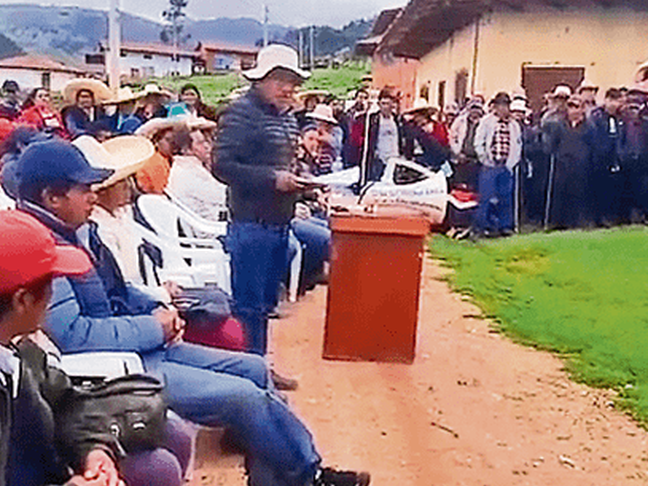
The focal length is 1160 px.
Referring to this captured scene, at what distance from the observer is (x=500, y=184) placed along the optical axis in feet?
40.1

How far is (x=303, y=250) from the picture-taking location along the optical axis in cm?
868

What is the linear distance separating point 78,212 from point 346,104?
15.2 meters

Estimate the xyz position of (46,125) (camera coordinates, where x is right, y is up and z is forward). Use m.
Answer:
(-2.58, 1.10, 10.99)

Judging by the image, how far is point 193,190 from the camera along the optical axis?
8301 millimetres

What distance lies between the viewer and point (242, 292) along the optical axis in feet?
19.2

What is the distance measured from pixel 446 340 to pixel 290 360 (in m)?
1.20

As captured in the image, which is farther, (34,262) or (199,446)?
(199,446)

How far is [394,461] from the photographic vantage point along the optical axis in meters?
5.18

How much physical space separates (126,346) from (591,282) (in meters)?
5.94

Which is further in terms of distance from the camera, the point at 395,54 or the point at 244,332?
the point at 395,54

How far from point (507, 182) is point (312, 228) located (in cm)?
404

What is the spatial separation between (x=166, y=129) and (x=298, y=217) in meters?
1.45

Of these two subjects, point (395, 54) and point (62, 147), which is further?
point (395, 54)

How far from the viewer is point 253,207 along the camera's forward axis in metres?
5.78

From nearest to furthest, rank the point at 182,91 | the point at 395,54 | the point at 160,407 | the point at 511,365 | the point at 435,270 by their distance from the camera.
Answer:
the point at 160,407 < the point at 511,365 < the point at 435,270 < the point at 182,91 < the point at 395,54

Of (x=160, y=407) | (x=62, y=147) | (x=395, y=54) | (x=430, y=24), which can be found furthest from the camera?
(x=395, y=54)

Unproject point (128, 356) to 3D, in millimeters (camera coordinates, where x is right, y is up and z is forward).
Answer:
(-625, -362, 3754)

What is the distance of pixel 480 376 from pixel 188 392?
2984 millimetres

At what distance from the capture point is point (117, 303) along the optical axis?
4.31 metres

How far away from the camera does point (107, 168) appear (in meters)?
4.59

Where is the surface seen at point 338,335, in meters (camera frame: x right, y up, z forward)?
(0.08, -0.53, 6.71)

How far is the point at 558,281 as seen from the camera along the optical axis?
9352mm
